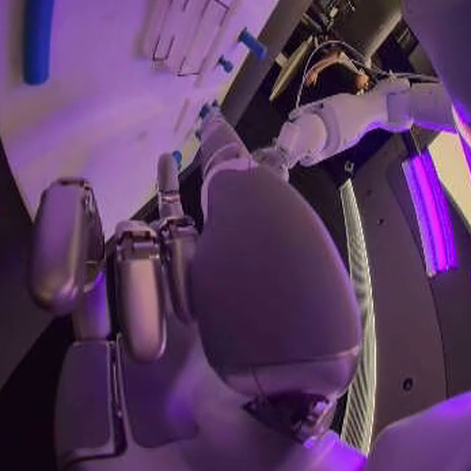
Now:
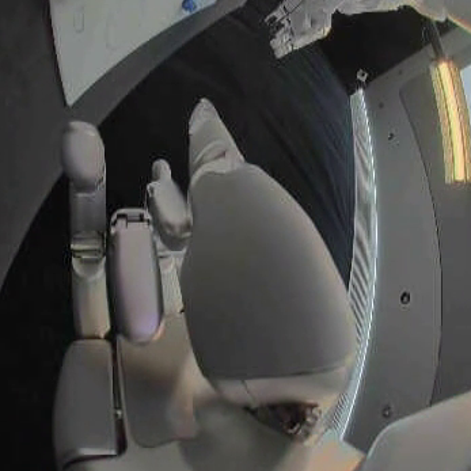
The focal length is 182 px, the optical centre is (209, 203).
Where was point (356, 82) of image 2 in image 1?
[344, 173]
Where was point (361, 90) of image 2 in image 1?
[350, 181]
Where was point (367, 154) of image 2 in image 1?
[359, 243]
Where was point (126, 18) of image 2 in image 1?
[105, 221]
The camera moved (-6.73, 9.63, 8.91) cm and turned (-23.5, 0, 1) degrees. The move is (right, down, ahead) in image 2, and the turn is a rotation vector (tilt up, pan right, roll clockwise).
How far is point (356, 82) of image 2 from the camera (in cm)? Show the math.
In image 1: (344, 173)
Lens distortion: too large to triangulate
Depth by eye ≈ 195.5 cm
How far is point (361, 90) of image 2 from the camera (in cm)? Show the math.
In image 1: (350, 181)
Lens distortion: too large to triangulate
Depth by eye ≈ 195.2 cm
